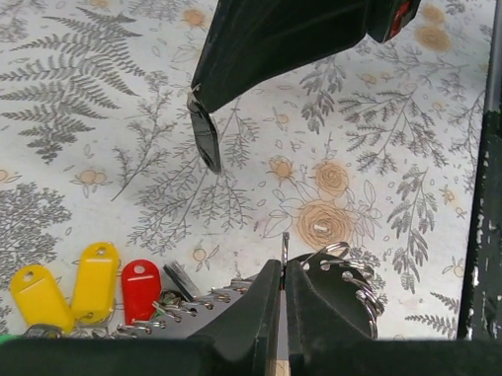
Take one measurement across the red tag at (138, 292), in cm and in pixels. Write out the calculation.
Physical span: about 2.1 cm
Edge pixels: (123, 292), (160, 292)
Span in pixels = 160 - 123 = 37 px
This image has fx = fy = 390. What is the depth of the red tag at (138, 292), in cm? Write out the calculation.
Depth = focal length * physical span / span in pixels = 390 * 2.1 / 37 = 22.1 cm
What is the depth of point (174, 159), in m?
0.272
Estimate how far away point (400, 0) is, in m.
0.149
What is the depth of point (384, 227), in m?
0.280
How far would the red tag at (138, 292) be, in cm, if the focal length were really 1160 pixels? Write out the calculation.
Depth = focal length * physical span / span in pixels = 1160 * 2.1 / 37 = 65.8 cm
